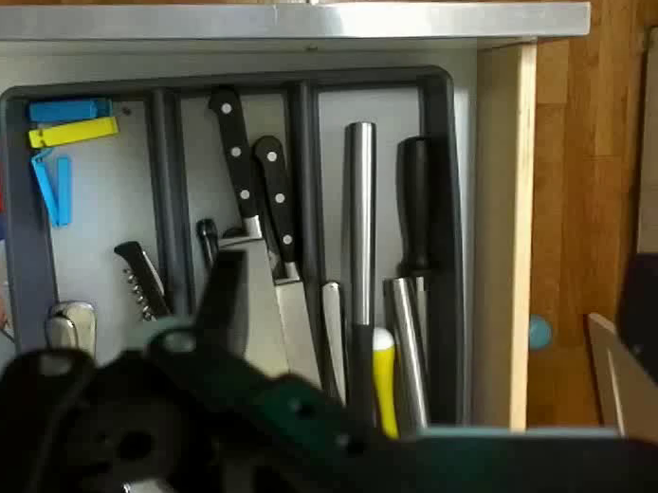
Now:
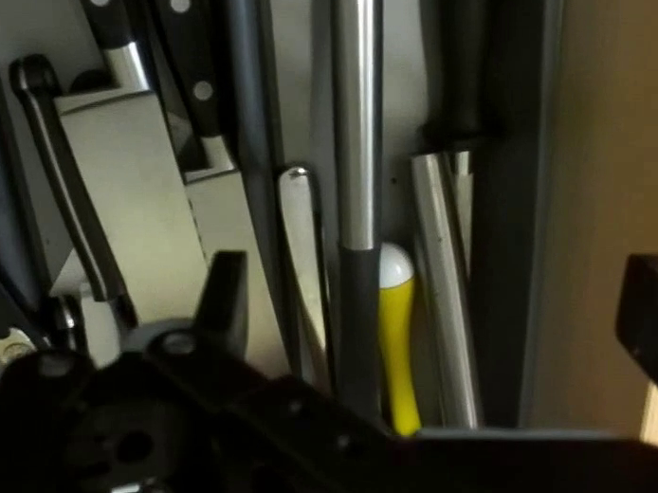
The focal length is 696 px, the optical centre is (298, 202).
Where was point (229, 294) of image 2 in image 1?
on the gripper
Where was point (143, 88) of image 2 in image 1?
[259, 237]
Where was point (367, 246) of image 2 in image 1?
[365, 322]
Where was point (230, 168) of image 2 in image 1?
[297, 279]
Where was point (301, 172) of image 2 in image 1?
[334, 285]
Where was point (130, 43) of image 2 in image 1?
[255, 215]
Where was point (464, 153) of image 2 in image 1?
[420, 278]
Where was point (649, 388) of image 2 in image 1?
[508, 403]
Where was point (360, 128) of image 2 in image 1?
[363, 261]
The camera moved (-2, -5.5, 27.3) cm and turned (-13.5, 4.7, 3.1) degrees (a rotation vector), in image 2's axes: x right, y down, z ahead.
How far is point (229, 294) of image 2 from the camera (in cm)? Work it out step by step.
In image 1: it moves with the camera, so can't triangulate
Depth: about 13.3 cm
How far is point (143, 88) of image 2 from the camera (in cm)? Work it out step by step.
In image 1: (259, 237)
Lens distortion: small
Without the rotation = (259, 237) rotated by (13.5, -4.7, -3.1) degrees = (197, 75)
Parallax in x = 197 - 143 = 54 px
Pixels from centre = 197 - 298 = -101 px
Depth = (focal length * move right - pixels from centre * move ahead) / parallax = (696 * (-2) - (-101) * 27.3) / 54 = (-1392 - (-2757.3)) / 54 = 1365.3 / 54 = 25.3 cm
